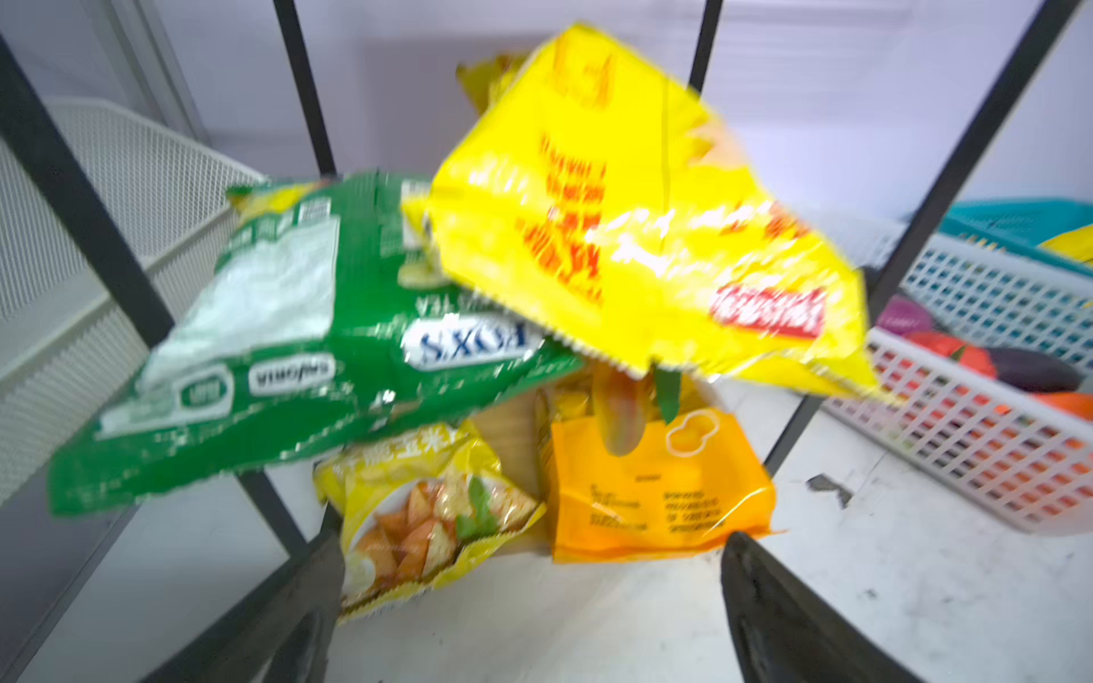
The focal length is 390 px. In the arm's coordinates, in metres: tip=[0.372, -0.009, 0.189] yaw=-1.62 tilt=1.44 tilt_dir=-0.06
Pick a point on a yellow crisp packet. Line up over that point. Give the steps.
Yellow crisp packet: pixel (638, 237)
Going straight down, the gripper lands: below the image
Gap right in the image ≈ 0.039 m
Gap up in the image ≈ 0.087 m
Image right, in the arm's axes = (cos(yaw), sin(yaw)) = (cos(-1.62), sin(-1.62)) = (-0.049, -0.999)
Image up, in the arm's axes = (-sin(yaw), cos(yaw)) = (0.999, -0.049)
Move = gap right × image right + gap up × image up = 0.039 × (-0.049, -0.999) + 0.087 × (0.999, -0.049) = (0.085, -0.043) m
New position = tip + move = (0.372, -0.009) + (0.085, -0.043) = (0.457, -0.052) m
Length of the move = √(0.085² + (-0.043)²) = 0.095 m
Lined up before the move (within 0.02 m)? 0.095 ≥ 0.02, so no
